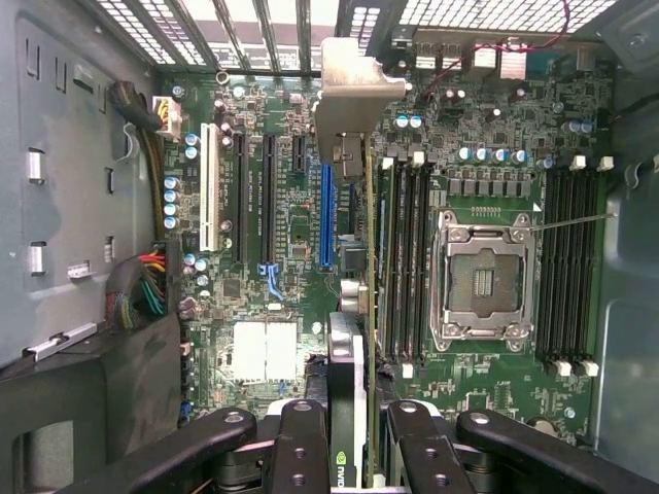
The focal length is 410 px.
Figure out whether the gpu at pixel [347, 391] or the green motherboard at pixel [293, 221] is nearer the camera. Format: JSON
Answer: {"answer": "gpu"}
In terms of distance from the camera, does the square CPU socket at pixel [486, 276] exceed pixel [44, 151]? Format: JSON
Answer: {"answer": true}
how far between pixel [620, 98] and the green motherboard at pixel [293, 221]
Use cm. Format: JSON
Answer: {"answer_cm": 24.7}
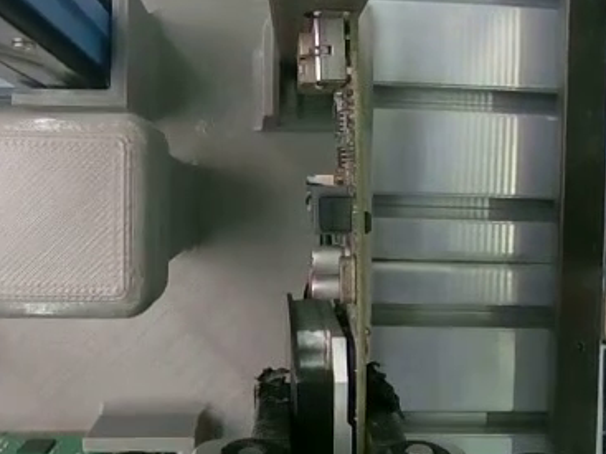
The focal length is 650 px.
Figure out whether pixel [491, 137] or pixel [336, 38] is nearer the camera. Format: JSON
Answer: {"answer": "pixel [336, 38]"}
In terms of distance from the camera, does pixel [479, 321] exceed pixel [99, 50]? Format: JSON
Answer: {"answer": true}
how far between pixel [56, 220] and pixel [491, 137]
Use cm. Format: JSON
Answer: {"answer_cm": 18.5}
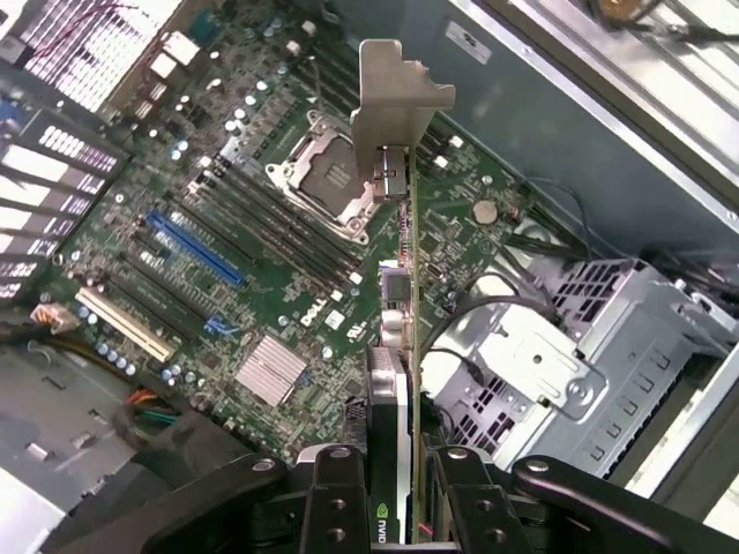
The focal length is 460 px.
Figure out whether pixel [632, 110] or the motherboard at pixel [232, 232] is nearer the camera. Format: JSON
Answer: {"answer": "pixel [632, 110]"}
In terms of distance from the camera, does pixel [223, 480] exceed pixel [117, 513]? Format: JSON
Answer: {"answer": false}
how far between pixel [626, 301] and pixel [129, 257]
Use cm. Format: JSON
Answer: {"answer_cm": 37.4}
